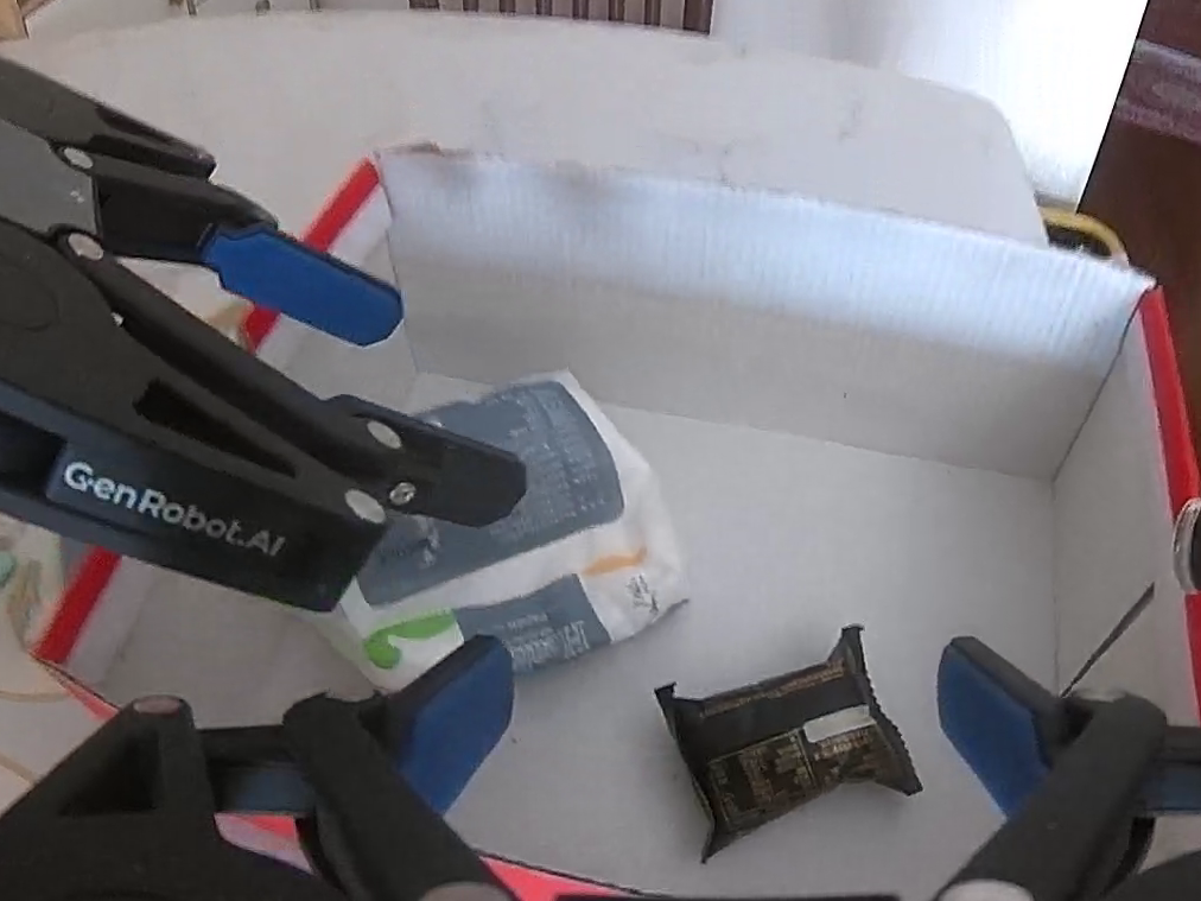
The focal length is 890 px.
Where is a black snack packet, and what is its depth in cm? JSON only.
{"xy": [785, 741], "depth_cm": 24.1}
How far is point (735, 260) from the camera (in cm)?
29.6
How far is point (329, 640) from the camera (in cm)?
27.5
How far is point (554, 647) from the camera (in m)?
0.27
